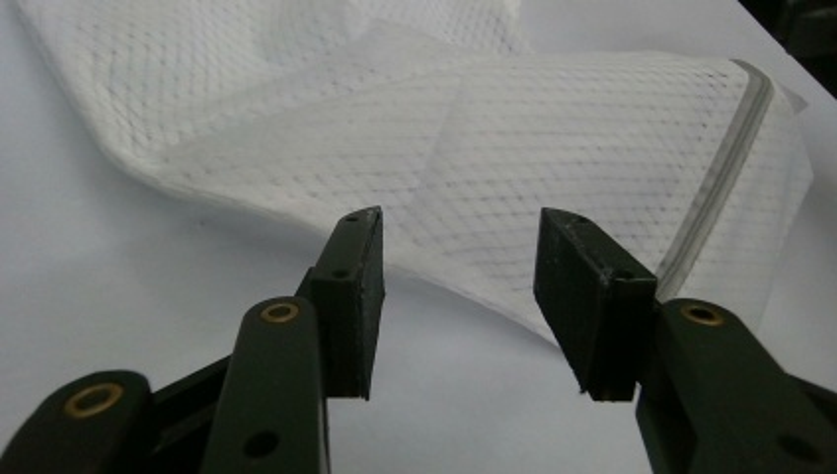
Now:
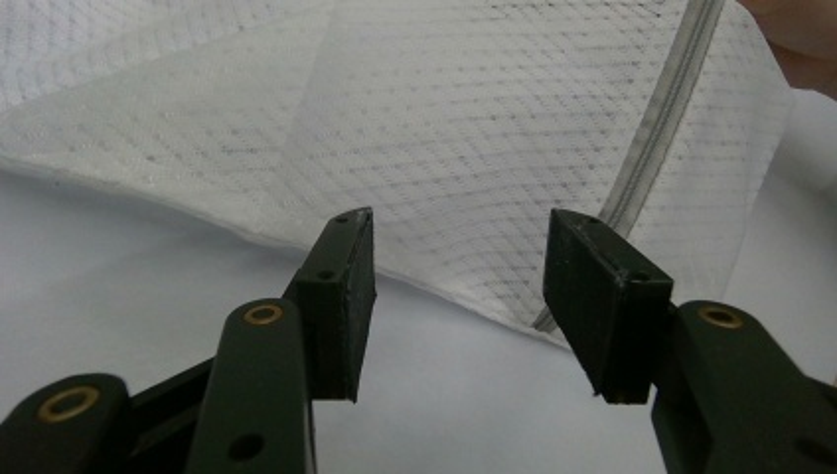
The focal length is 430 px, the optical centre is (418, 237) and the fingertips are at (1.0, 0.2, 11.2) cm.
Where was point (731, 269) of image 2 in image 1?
[763, 308]
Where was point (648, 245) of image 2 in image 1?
[700, 292]
